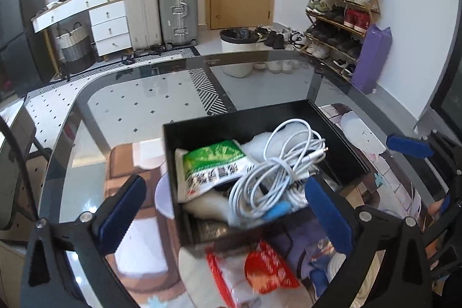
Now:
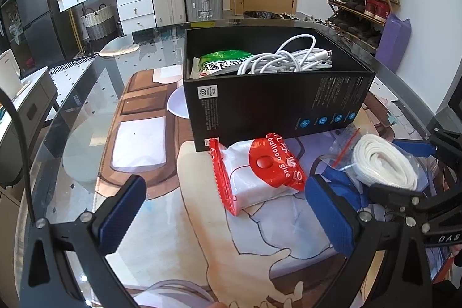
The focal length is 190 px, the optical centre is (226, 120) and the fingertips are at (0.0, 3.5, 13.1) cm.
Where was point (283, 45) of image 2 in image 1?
[273, 133]
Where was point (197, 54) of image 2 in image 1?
[180, 143]
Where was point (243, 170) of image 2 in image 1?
[241, 286]
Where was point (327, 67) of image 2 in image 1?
[320, 160]
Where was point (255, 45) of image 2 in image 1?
[243, 124]
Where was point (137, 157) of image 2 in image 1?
[140, 265]
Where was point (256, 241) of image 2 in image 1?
out of view
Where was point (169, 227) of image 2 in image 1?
out of view
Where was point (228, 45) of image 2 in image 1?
[213, 130]
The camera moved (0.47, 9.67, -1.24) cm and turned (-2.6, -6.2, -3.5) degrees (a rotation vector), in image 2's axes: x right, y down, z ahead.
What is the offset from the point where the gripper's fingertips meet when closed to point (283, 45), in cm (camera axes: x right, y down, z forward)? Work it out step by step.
In image 1: (273, 133)
Lens distortion: too large to triangulate
Depth by eye ≈ 20.3 cm
Right of the camera ≈ 6.7 cm
Down from the camera ≈ -8.8 cm
From the fingertips = (right, down, depth) − fingertips = (6.7, -8.8, 20.3) − (0.0, 3.5, 13.1) = (6.7, -12.3, 7.2) cm
Between the fingers? no
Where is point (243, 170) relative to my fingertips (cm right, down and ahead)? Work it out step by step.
In image 1: (241, 286)
Lens distortion: too large to triangulate
Depth by eye ≈ 12.8 cm
Right of the camera = (x − centre x) × depth ÷ focal length = (243 − 226) × 12.8 ÷ 190 = 1.1 cm
Down from the camera = (y − centre y) × depth ÷ focal length = (170 − 120) × 12.8 ÷ 190 = 3.4 cm
From the fingertips = (right, down, depth) − fingertips = (1.1, 3.4, 12.8) − (0.0, 3.5, 13.1) = (1.1, -0.1, -0.3) cm
Between the fingers? yes
